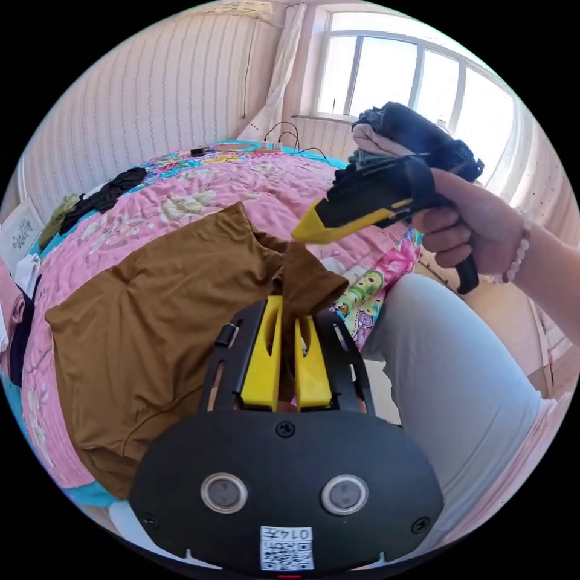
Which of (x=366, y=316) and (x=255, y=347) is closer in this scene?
(x=255, y=347)

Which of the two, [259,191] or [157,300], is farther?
[259,191]

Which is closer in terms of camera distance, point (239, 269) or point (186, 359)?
point (186, 359)

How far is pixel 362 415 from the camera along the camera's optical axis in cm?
4.8

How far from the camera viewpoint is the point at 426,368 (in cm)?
18.6

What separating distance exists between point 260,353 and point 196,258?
9.68 inches

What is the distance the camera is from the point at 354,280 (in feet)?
0.974

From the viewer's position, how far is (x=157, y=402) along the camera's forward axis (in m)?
0.139

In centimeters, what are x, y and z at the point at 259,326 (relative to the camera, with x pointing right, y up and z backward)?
(-1.8, -1.7, -9.2)

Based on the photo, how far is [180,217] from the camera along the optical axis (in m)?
0.350

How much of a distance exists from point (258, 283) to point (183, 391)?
174 millimetres

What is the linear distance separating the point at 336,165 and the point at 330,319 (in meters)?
1.101

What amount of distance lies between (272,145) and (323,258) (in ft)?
4.063

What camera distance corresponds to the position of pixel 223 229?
0.298 m

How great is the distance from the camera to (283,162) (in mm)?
714

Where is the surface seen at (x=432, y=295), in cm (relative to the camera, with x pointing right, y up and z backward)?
(24.8, 0.1, -24.0)

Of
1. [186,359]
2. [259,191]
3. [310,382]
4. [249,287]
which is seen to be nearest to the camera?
[310,382]

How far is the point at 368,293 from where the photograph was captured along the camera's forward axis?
0.973 feet

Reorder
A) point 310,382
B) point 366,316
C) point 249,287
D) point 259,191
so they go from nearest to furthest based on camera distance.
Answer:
point 310,382, point 249,287, point 366,316, point 259,191

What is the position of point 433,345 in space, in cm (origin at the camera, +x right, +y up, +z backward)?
(20.6, -7.2, -19.1)

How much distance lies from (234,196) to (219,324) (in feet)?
1.278

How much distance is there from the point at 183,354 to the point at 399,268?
0.436 meters

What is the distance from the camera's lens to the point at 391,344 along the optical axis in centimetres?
27.7
